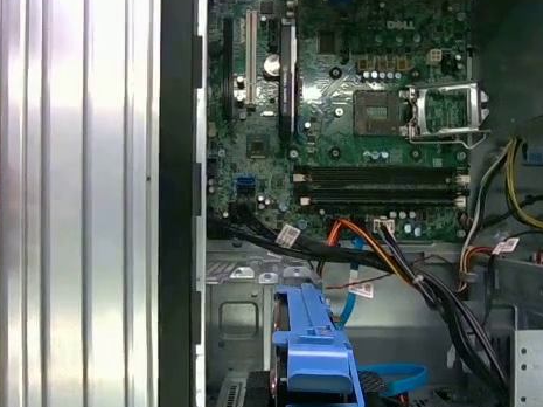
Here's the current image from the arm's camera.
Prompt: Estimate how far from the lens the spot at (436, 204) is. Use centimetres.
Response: around 42.3 centimetres

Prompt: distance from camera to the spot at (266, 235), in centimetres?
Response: around 36.6 centimetres

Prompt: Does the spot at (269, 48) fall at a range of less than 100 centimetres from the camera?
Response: yes

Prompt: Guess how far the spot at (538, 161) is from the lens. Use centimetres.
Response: around 43.9 centimetres

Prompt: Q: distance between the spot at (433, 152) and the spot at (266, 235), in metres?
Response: around 0.183 metres

